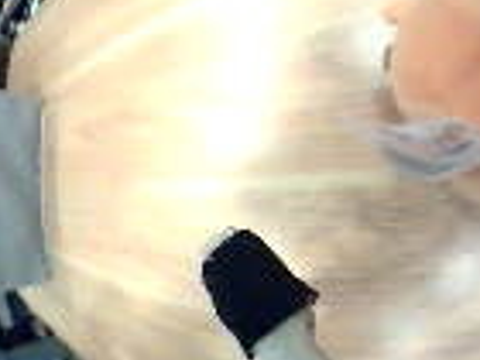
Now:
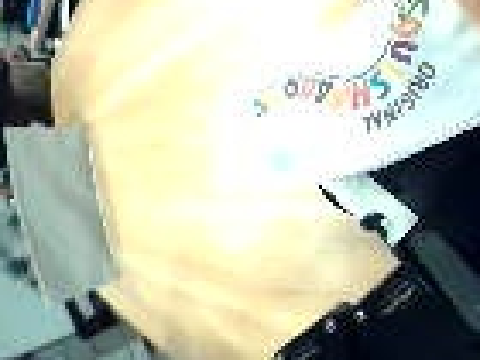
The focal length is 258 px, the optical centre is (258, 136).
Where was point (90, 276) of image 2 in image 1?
[19, 271]
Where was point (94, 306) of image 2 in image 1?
[13, 316]
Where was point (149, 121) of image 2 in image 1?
[125, 94]
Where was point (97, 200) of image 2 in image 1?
[40, 186]
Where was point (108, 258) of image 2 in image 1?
[40, 254]
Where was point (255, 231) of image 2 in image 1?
[240, 214]
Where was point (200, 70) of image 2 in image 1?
[202, 41]
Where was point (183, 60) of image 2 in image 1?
[183, 31]
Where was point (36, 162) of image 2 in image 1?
out of view
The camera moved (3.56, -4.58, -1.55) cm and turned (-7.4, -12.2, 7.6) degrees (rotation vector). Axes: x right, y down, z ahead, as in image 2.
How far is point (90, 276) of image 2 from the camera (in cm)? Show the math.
In image 1: (19, 271)
Lens distortion: too large to triangulate
Depth ≈ 40.2 cm
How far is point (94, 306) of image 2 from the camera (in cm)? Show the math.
In image 1: (13, 316)
Lens distortion: too large to triangulate
Depth ≈ 198.0 cm
